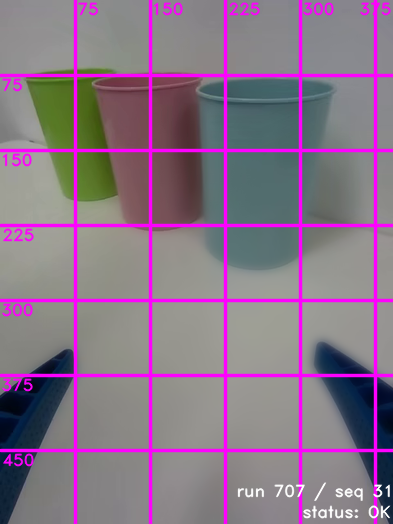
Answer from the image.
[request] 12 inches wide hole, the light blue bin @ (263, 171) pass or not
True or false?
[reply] True.
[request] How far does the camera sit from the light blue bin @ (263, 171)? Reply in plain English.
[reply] Estimated at 14.6 inches.
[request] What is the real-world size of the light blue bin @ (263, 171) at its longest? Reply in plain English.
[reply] About 10.5 inches, I think.
